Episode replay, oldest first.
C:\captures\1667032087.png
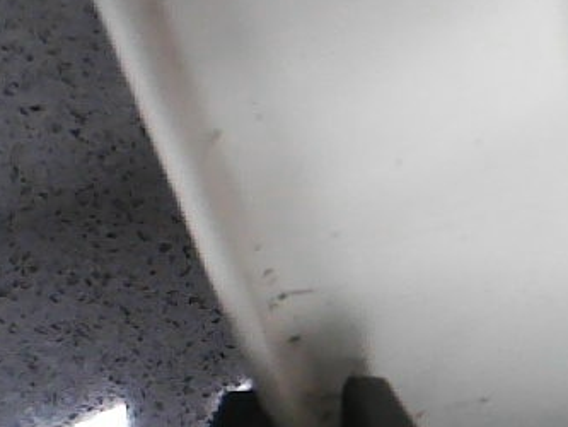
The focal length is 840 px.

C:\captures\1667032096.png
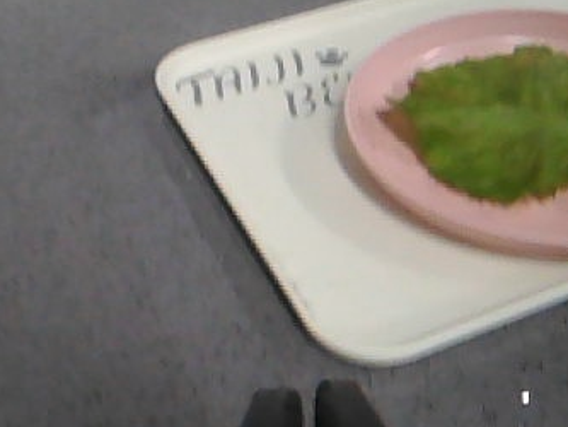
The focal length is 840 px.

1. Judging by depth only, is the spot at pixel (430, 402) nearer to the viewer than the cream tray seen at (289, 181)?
Yep
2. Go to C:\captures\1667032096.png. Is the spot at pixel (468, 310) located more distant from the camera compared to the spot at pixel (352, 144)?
Nope
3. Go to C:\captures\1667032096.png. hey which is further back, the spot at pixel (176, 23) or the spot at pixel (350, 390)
The spot at pixel (176, 23)
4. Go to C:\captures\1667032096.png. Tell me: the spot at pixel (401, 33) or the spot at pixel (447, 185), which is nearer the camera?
The spot at pixel (447, 185)
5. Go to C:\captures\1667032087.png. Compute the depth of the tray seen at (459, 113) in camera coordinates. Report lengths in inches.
4.9 in
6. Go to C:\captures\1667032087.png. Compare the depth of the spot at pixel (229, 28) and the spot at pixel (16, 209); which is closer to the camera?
The spot at pixel (229, 28)
